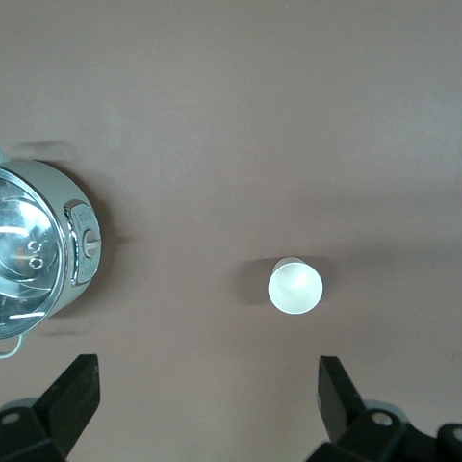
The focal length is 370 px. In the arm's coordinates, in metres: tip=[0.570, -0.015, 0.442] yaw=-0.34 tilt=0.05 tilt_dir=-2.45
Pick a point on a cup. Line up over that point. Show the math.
Cup: pixel (296, 284)
Going straight down, the gripper lands at: (232, 237)
Gap right in the picture ≈ 0.092 m
Gap up in the picture ≈ -0.057 m
Picture right, in the arm's axes = (cos(yaw), sin(yaw)) = (cos(-0.34), sin(-0.34)) = (0.943, -0.333)
Picture up, in the arm's axes = (-sin(yaw), cos(yaw)) = (0.333, 0.943)
Move = gap right × picture right + gap up × picture up = 0.092 × (0.943, -0.333) + (-0.057) × (0.333, 0.943) = (0.068, -0.084) m
Goal = tip + move = (0.570, -0.015) + (0.068, -0.084) = (0.638, -0.099) m
Length of the move = √(0.068² + (-0.084)²) = 0.108 m
Already lined up (within 0.02 m)? 0.108 ≥ 0.02, so no
